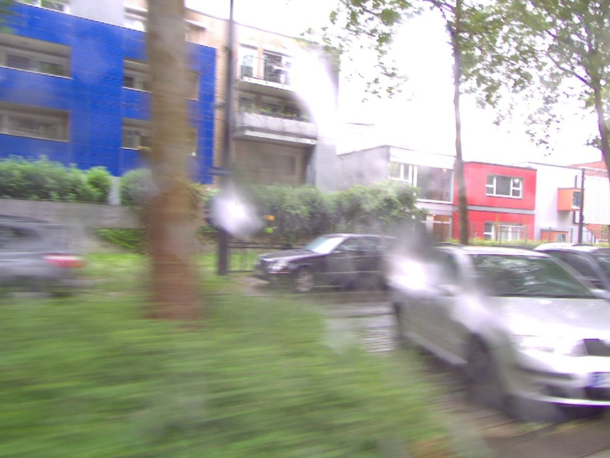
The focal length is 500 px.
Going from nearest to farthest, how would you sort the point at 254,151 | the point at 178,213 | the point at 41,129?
the point at 178,213, the point at 41,129, the point at 254,151

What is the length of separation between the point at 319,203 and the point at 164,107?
21.8 m

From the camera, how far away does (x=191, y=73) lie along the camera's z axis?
4.40 metres

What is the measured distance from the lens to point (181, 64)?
4419 millimetres

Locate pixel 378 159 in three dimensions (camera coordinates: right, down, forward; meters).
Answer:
(5.42, -4.87, 36.64)

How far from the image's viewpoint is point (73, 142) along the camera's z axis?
75.4 feet

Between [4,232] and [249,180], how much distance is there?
670 inches

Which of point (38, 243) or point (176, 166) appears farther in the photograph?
point (38, 243)

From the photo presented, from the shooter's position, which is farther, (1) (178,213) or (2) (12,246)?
(2) (12,246)

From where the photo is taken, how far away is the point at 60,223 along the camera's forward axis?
714 centimetres

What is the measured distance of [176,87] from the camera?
14.5 ft

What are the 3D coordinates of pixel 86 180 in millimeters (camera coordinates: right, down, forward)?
(-8981, -1894, 20613)

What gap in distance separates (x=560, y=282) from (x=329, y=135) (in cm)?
2627

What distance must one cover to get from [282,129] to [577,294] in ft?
83.1

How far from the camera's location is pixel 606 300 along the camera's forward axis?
403cm

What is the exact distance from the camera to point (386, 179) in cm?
3134

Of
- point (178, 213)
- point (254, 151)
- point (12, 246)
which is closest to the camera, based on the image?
point (178, 213)

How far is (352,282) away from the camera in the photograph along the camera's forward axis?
12346mm

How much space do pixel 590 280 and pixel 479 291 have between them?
922 millimetres

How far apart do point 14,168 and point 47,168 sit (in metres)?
1.15

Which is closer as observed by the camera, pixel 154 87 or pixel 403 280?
pixel 154 87

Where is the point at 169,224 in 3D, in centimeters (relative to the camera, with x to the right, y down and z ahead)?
(-114, -3, 424)

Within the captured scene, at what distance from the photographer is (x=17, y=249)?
676 cm
